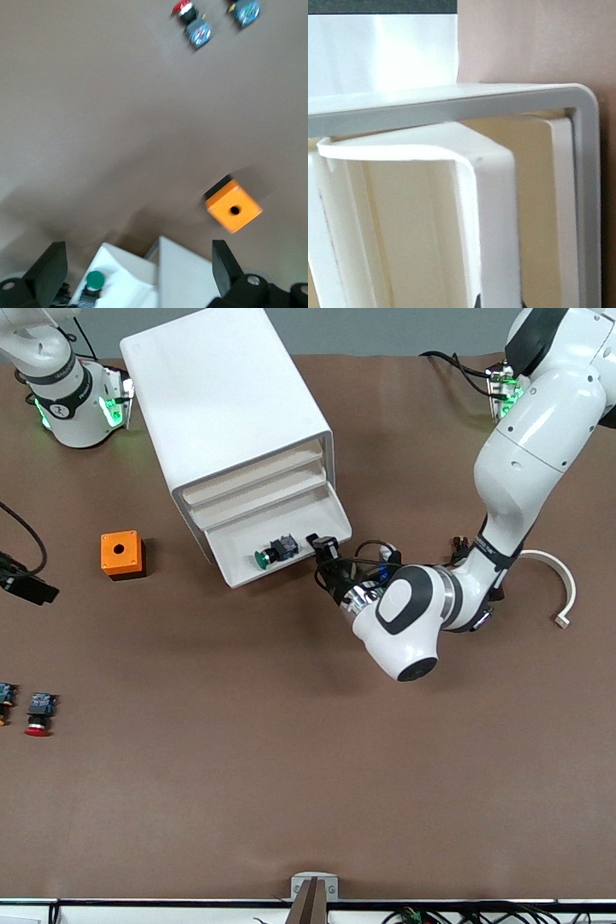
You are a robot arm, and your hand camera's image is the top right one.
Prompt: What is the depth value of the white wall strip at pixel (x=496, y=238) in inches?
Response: ~4.7 inches

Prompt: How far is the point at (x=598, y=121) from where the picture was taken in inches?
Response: ~9.4 inches

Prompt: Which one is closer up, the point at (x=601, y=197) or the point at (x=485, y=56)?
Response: the point at (x=601, y=197)

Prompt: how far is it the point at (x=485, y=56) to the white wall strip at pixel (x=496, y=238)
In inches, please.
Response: ~16.1 inches

